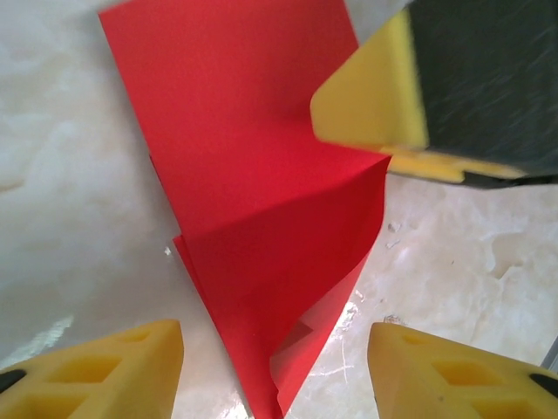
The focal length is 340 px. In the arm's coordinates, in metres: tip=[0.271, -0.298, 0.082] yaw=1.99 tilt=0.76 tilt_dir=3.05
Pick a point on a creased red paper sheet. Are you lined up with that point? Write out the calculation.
Creased red paper sheet: at (277, 209)
Where the gripper would land, going straight down: (211, 314)
Gap right in the picture ~ 0.023 m
Gap up in the picture ~ 0.047 m
Picture right, in the arm's axes = (cos(yaw), sin(yaw)) = (cos(1.99), sin(1.99)) = (-0.407, 0.913)
Picture up, in the arm's axes = (-sin(yaw), cos(yaw)) = (-0.913, -0.407)
Move = gap right * picture right + gap up * picture up = 0.023 * (-0.407, 0.913) + 0.047 * (-0.913, -0.407) = (-0.052, 0.002) m
New position = tip + move = (0.271, -0.298) + (-0.052, 0.002) = (0.219, -0.296) m
Length of the move = sqrt((-0.052)**2 + 0.002**2) = 0.052 m
Lined up (within 0.02 m)? 0.052 >= 0.02, so no
